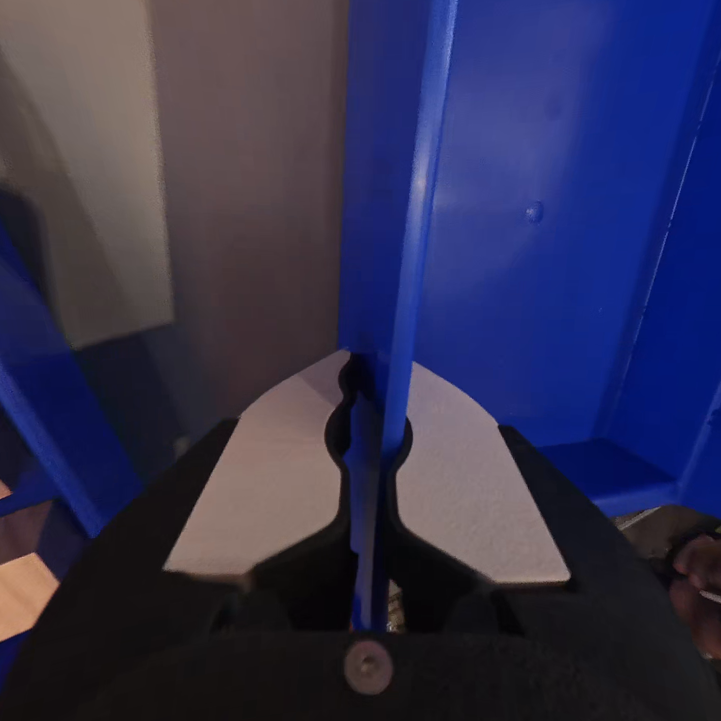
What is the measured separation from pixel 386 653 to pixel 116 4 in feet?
0.74

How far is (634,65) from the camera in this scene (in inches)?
7.36

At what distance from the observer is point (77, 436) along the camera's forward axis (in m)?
0.14

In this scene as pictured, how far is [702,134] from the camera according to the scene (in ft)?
0.67

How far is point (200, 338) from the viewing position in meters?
0.21

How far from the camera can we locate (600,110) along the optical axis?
0.19m

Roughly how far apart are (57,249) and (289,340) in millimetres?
109

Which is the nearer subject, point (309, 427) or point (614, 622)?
point (614, 622)

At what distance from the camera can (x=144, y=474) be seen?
8.89 inches

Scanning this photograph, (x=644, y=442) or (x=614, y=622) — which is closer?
(x=614, y=622)

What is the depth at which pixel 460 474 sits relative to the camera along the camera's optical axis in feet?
0.26

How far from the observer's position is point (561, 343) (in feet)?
0.74

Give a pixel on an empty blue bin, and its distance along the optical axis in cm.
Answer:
[571,162], 19.4 cm

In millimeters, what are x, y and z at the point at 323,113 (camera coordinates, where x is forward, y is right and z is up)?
(205, -17, 117)

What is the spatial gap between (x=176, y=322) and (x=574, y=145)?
206 millimetres

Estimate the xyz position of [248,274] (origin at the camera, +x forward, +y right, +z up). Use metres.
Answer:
(0.215, -0.057, 0.043)

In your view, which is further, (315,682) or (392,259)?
(392,259)

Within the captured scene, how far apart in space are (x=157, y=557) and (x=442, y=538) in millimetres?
46
